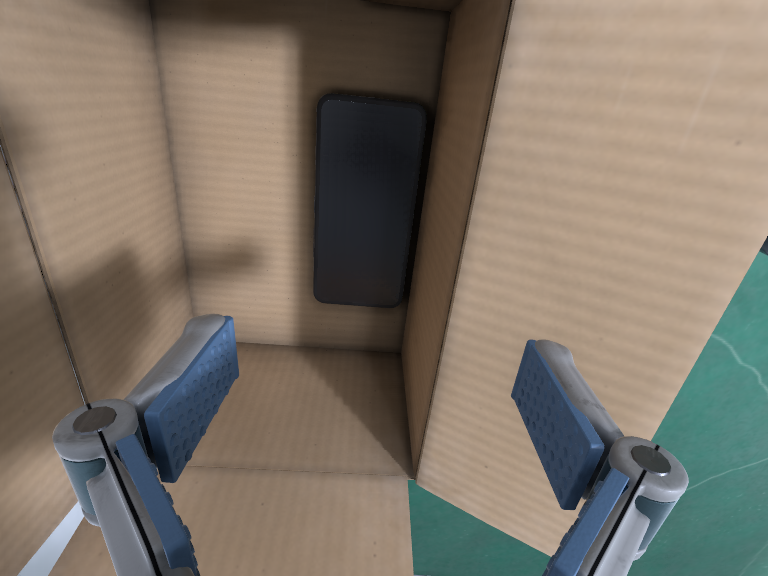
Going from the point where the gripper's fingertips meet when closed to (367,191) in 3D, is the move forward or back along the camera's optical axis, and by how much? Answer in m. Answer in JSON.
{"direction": "forward", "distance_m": 0.156}

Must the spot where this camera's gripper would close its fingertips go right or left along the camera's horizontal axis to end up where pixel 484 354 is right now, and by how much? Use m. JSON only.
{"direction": "right", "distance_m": 0.051}

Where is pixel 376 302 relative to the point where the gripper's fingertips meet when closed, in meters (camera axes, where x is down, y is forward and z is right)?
(-0.011, 0.199, -0.005)

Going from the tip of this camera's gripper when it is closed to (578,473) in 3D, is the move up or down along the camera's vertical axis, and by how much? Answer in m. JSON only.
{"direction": "down", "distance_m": 0.022}

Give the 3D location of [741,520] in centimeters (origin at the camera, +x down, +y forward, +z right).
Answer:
(120.1, 201.6, 184.6)

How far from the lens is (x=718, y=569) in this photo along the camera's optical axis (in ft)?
7.292

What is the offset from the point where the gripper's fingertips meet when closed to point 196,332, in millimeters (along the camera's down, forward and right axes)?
(-10, -19, -54)

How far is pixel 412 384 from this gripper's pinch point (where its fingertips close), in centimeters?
16.1

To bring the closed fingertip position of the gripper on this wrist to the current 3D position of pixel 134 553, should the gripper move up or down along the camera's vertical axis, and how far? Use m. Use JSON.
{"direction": "down", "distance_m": 0.023}

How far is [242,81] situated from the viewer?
267 mm

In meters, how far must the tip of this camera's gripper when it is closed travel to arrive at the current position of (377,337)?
0.231

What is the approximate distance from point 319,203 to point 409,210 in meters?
0.068

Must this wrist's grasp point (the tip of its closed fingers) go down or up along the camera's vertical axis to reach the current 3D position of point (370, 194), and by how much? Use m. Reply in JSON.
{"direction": "up", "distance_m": 0.093}

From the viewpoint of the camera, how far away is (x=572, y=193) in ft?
0.484

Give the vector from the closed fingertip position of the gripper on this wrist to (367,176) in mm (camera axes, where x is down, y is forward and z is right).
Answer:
(-105, 151, -10)

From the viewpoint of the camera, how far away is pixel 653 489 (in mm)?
81

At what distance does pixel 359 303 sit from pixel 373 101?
156 mm

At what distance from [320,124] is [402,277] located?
0.131 meters

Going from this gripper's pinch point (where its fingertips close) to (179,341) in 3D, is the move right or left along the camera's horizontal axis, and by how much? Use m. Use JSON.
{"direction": "left", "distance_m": 0.058}

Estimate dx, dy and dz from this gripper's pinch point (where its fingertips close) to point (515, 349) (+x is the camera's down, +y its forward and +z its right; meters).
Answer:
(0.005, 0.048, 0.063)
